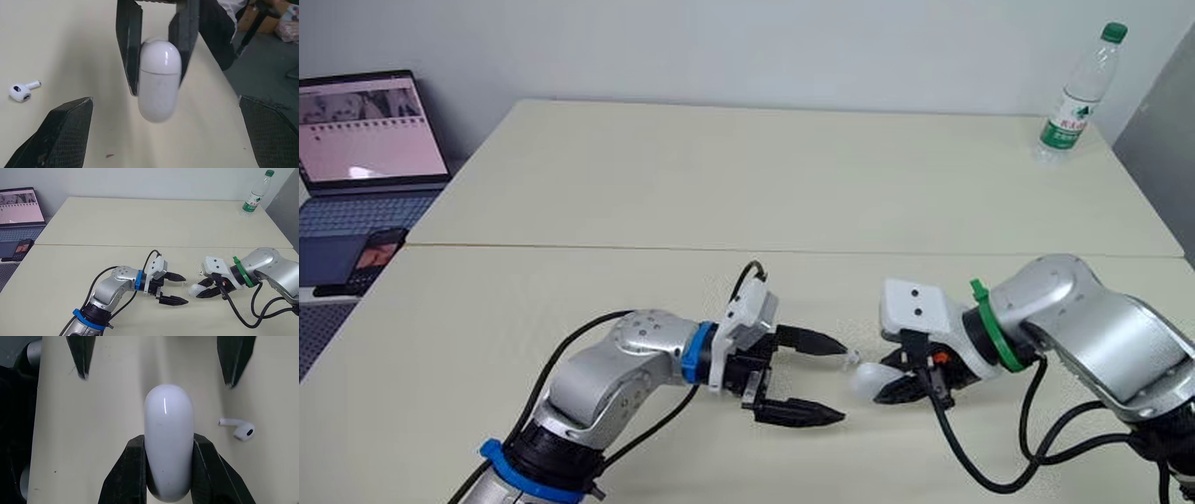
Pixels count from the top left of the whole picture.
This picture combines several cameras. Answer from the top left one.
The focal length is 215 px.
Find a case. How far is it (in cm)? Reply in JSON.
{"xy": [160, 83], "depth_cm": 9.4}
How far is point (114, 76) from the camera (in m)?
0.232
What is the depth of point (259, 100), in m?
0.087
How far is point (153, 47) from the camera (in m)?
0.099
